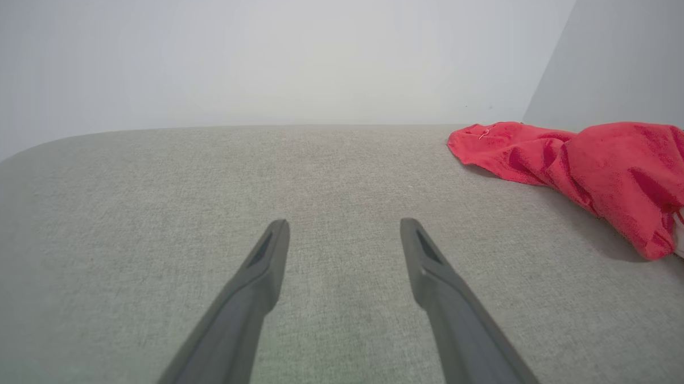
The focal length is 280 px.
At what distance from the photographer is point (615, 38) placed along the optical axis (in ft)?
2.008

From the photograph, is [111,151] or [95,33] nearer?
[111,151]

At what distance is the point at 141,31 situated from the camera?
42.8 centimetres

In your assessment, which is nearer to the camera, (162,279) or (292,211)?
(162,279)

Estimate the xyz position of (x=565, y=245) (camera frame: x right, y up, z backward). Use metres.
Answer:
(0.178, -0.043, -0.217)

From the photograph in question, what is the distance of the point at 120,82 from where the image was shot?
0.464 m

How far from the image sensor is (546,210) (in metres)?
0.247

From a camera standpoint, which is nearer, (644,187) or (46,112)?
(644,187)

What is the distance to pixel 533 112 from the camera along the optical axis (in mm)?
697

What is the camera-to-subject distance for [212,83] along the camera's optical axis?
19.68 inches

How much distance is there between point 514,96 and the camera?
2.142 ft

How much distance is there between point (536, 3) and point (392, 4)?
311 millimetres

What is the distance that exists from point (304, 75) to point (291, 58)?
0.040 metres

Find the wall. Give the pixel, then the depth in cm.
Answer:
[270, 52], 48.9 cm

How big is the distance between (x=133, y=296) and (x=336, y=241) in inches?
5.17

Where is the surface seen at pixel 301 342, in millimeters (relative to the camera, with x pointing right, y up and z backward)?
(-22, -82, -156)

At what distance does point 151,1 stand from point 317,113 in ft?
1.054

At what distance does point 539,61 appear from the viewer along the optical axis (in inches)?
24.00
